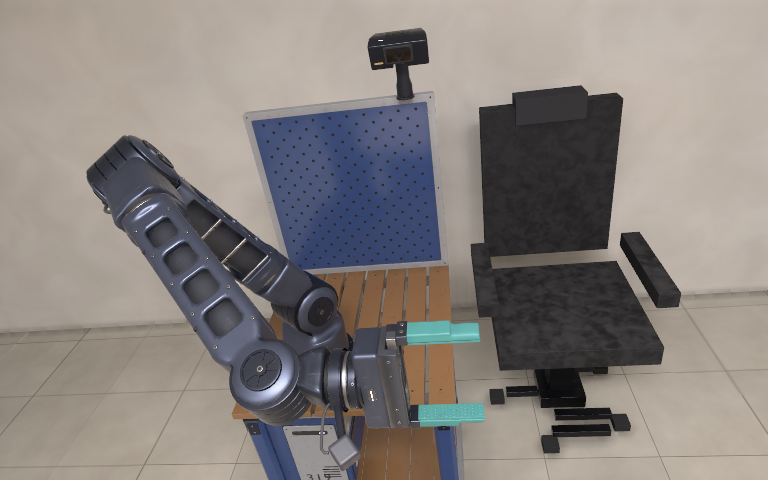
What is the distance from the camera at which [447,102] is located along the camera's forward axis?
2.25 m

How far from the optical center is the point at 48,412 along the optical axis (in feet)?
8.42

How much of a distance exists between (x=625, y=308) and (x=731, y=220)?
3.268ft

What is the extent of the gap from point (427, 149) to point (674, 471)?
4.912ft

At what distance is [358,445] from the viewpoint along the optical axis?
1521mm

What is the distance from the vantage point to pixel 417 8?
206.1 centimetres

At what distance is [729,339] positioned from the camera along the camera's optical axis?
2.38m

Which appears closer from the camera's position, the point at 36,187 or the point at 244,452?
the point at 244,452

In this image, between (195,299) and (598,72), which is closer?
(195,299)

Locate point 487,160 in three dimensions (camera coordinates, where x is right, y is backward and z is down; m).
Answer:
(0.415, -2.057, -0.319)

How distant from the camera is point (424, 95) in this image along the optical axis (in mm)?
1428

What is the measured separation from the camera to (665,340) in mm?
2426

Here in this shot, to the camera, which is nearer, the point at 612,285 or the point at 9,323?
the point at 612,285

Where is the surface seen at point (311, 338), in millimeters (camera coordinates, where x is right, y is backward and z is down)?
(-180, -1275, 245)

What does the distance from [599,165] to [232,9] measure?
161.9 cm

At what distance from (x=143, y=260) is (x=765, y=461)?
296.1cm

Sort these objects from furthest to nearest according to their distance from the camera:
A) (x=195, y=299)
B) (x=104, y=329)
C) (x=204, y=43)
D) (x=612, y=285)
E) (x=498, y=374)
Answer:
(x=104, y=329) → (x=498, y=374) → (x=204, y=43) → (x=612, y=285) → (x=195, y=299)

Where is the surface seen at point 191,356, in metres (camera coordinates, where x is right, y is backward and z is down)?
(-1.044, -2.785, 0.632)

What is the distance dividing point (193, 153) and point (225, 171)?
0.17 meters

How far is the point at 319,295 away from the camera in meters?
1.24

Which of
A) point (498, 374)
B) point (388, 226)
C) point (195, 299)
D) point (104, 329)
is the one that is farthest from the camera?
point (104, 329)

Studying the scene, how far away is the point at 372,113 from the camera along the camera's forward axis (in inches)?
57.83

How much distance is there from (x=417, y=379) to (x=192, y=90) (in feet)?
5.65
